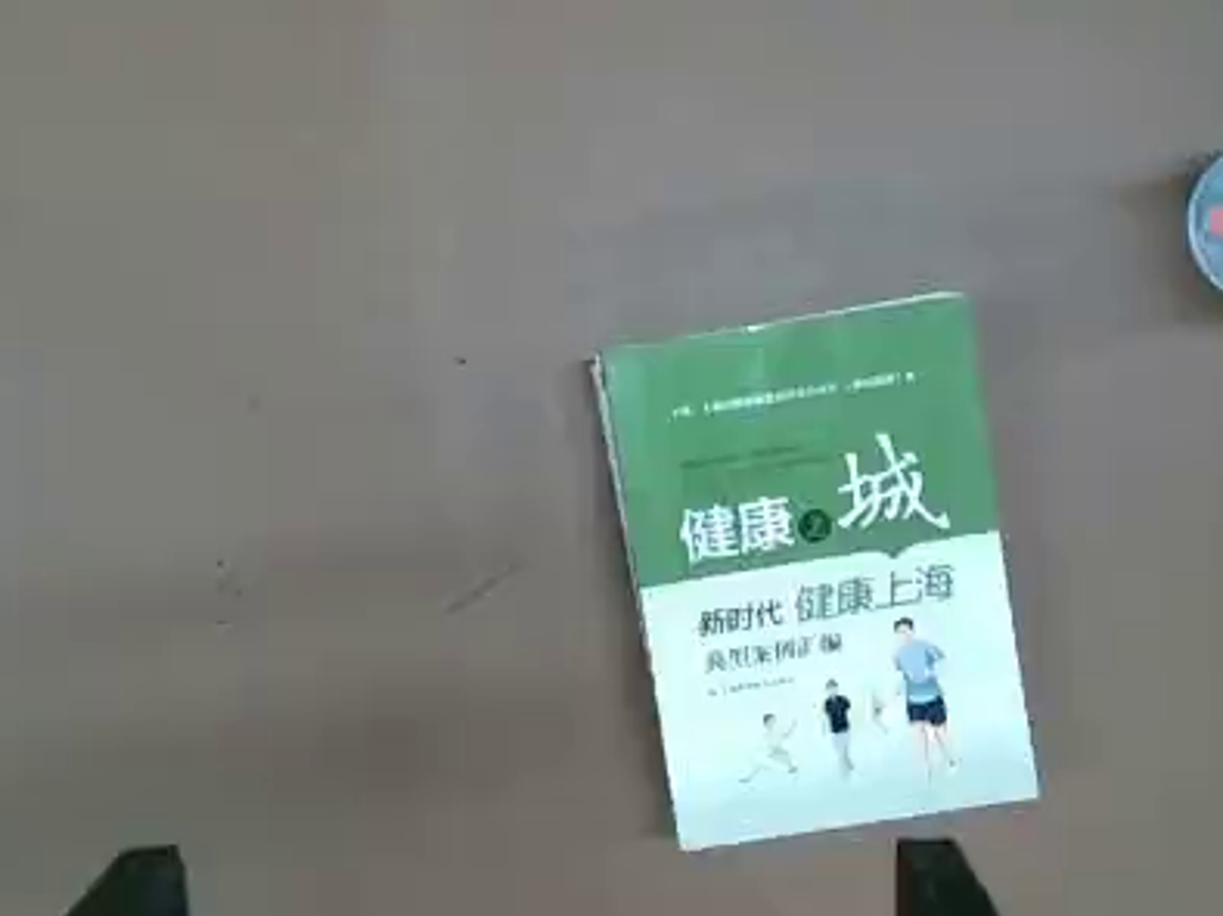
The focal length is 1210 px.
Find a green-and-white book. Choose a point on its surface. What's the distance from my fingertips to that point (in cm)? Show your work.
Where the fingertips would meet: at (552, 849), depth: about 15.6 cm
Green-and-white book: at (824, 566), depth: about 56.3 cm
Ahead = object depth - fingertip depth = 56.3 - 15.6 = 40.7 cm
Right of the fingertips: about 10.5 cm
Down from the fingertips: about 1.0 cm
Total distance = sqrt(ahead^2 + right^2 + down^2) = sqrt(40.7^2 + 10.5^2 + 1.0^2) = 42.0 cm
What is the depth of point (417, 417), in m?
0.598
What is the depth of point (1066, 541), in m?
0.610
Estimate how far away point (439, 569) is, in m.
0.599
